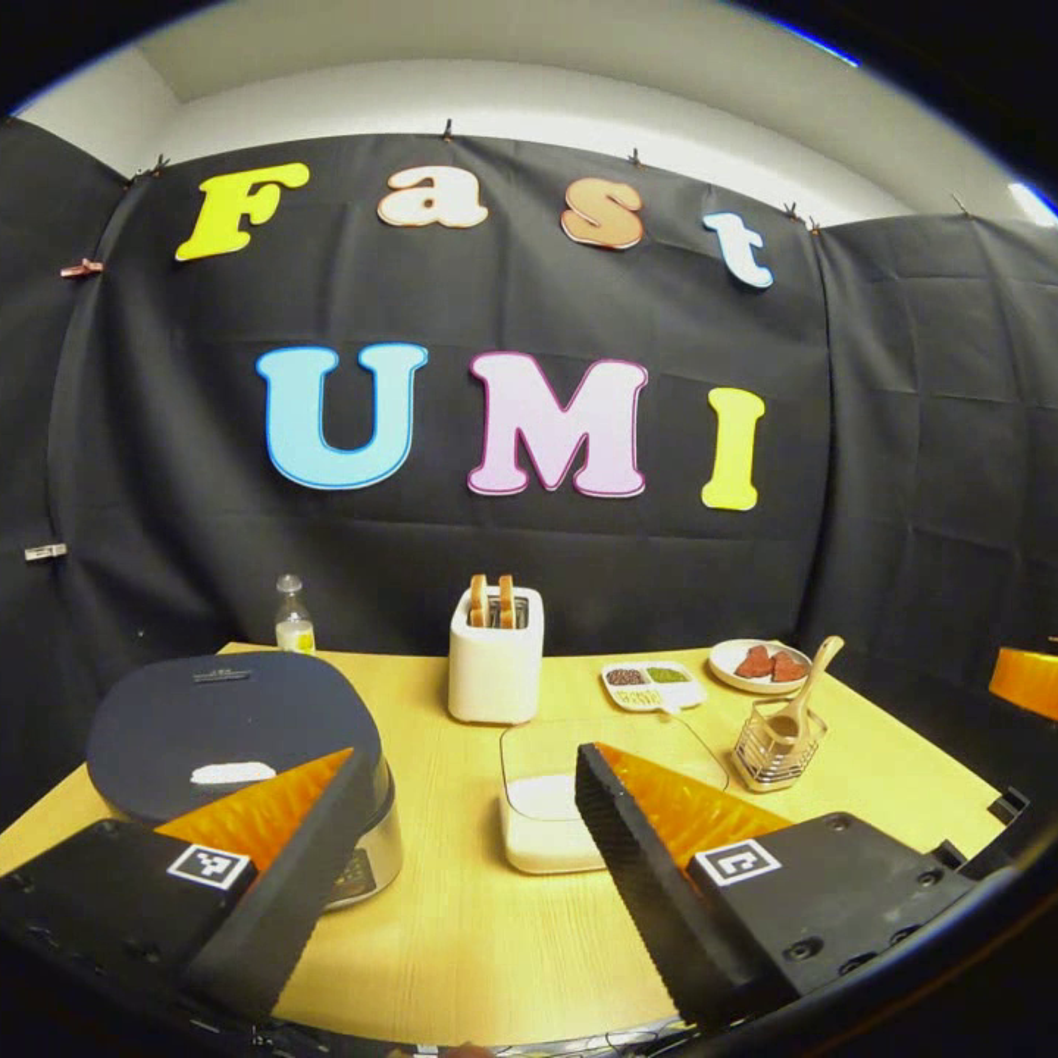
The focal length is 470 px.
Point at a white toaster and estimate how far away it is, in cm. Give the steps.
Location: (497, 654)
Endpoints: (450, 647), (543, 652)
Size in pixels = sqrt((543 - 450)**2 + (652 - 647)**2) = 93 px
Actual size ~ 11.6 cm
Distance from the camera = focal length * actual size / size in pixels = 470 * 11.6 / 93 = 58.6 cm
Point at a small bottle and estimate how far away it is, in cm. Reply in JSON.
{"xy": [291, 619], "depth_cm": 69.9}
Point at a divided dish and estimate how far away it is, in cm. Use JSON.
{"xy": [651, 684], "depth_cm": 67.2}
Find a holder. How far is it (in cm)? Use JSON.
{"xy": [778, 741], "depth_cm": 35.5}
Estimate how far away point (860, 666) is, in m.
0.744
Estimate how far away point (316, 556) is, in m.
0.826
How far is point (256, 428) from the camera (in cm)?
79.3
